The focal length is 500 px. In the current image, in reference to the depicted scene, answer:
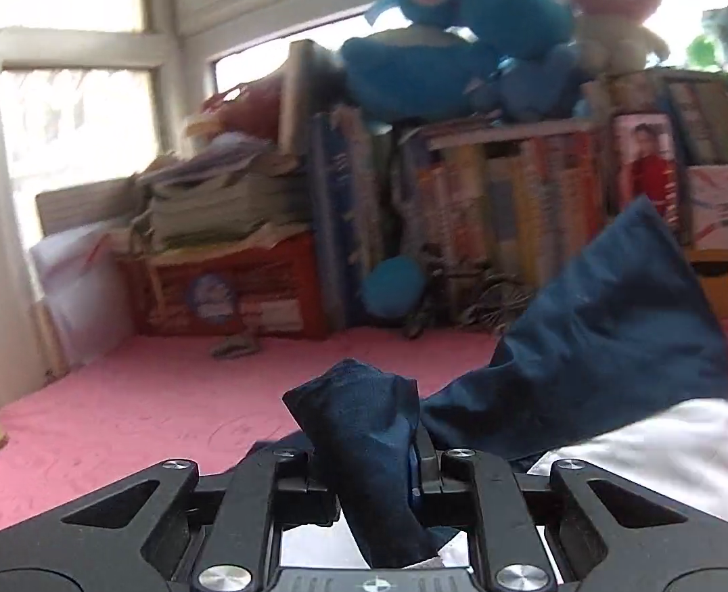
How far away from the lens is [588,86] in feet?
1.782

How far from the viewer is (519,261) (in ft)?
2.014

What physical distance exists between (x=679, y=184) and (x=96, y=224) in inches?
33.24

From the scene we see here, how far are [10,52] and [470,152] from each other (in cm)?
70.2

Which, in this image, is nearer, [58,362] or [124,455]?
[124,455]

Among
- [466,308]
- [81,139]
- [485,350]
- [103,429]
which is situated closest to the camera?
[103,429]

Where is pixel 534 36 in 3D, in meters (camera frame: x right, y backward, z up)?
(0.198, -0.520, 0.308)

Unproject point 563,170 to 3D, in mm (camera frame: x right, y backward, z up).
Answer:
(233, -552, 148)

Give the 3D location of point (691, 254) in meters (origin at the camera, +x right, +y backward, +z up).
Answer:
(0.366, -0.483, 0.050)

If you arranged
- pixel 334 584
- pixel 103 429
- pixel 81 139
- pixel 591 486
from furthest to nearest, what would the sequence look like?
pixel 81 139
pixel 103 429
pixel 591 486
pixel 334 584

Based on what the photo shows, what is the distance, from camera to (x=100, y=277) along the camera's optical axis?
75.3cm

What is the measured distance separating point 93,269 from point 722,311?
89.1 centimetres

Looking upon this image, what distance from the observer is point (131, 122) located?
861mm

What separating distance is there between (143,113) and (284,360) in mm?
624

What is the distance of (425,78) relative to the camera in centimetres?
57.4

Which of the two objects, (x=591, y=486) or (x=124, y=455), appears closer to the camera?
(x=591, y=486)

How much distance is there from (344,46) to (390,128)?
0.121 m

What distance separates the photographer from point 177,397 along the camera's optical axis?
53.3cm

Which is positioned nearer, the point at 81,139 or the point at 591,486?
the point at 591,486

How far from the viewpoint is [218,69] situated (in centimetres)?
93.0

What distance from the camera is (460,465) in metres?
0.097

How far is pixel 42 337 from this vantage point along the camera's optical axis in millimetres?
653

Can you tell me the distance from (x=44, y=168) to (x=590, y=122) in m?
0.789
